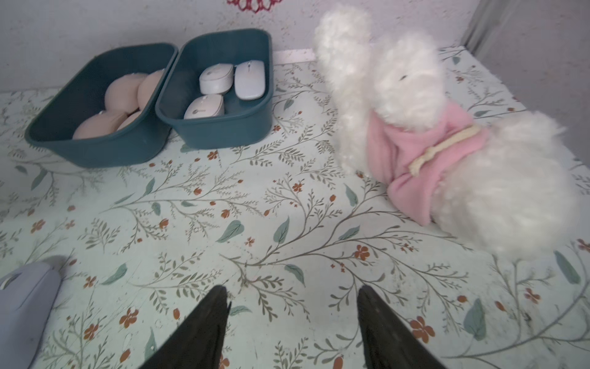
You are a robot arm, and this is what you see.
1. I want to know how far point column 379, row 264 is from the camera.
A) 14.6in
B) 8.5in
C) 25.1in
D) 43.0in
B
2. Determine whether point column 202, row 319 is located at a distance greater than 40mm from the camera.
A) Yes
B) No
A
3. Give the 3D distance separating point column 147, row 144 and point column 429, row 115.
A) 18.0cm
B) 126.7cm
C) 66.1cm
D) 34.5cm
D
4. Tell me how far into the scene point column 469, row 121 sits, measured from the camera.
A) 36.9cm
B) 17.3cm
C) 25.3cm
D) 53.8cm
B
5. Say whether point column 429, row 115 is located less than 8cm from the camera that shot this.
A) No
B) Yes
A
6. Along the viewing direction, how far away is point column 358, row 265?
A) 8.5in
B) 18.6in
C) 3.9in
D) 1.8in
A
